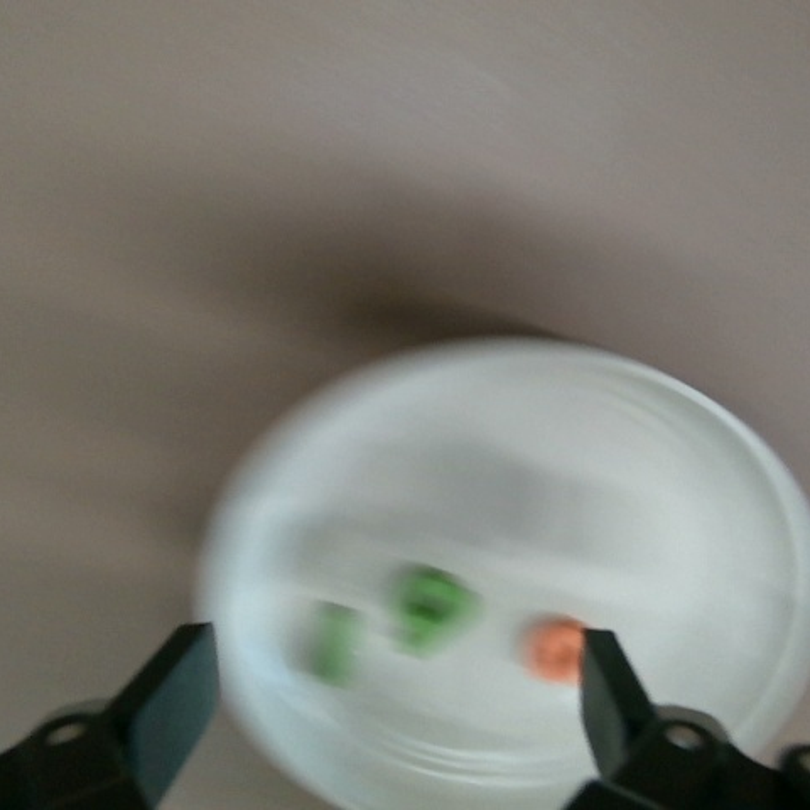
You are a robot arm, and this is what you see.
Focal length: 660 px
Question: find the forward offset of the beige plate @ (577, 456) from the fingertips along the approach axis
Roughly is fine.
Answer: 5 cm

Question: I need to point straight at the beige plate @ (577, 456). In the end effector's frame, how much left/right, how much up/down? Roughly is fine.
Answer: Right by 5 cm, up by 4 cm

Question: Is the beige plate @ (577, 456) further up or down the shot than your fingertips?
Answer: Up

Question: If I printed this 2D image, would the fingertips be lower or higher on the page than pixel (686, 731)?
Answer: Higher

